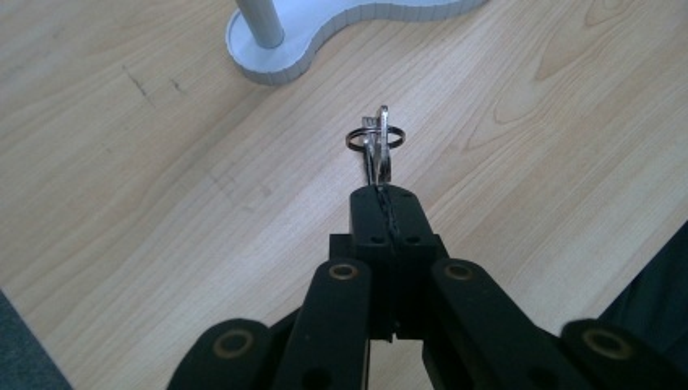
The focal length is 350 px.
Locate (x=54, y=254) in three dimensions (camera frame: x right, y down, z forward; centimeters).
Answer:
(-18.7, 3.8, 22.6)

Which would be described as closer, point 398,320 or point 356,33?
point 398,320

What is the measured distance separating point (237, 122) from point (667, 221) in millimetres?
284

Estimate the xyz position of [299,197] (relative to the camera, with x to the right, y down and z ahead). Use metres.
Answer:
(-0.029, 0.001, 0.228)

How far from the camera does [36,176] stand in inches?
9.25

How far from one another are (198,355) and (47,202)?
0.820ft

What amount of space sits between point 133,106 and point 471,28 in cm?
24.1

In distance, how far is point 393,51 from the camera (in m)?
0.244

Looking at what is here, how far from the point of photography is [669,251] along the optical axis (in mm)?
266

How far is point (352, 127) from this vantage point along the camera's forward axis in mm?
236

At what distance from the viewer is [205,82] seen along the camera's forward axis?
0.244m

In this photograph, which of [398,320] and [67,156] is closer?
[398,320]

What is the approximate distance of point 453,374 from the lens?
0.066 metres

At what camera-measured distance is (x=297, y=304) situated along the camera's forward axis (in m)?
0.217

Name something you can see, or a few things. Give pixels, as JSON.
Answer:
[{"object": "keys", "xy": [377, 150]}]

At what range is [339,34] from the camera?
0.812 feet

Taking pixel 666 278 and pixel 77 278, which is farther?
pixel 666 278

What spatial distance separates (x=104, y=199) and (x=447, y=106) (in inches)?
9.29
